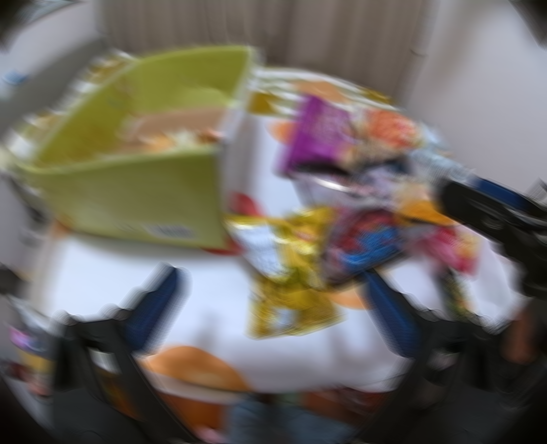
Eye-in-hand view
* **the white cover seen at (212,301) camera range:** 19cm
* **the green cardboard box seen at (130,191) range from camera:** 13cm
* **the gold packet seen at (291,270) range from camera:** 15cm
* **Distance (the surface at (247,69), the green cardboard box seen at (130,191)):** 30cm
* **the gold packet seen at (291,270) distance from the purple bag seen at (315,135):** 18cm
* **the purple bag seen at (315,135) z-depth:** 26cm
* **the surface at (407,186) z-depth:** 19cm
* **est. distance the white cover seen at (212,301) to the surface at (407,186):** 23cm
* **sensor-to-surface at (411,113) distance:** 97cm
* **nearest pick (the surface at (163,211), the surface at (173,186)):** The surface at (173,186)
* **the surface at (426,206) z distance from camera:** 17cm
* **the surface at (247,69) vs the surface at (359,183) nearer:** The surface at (359,183)
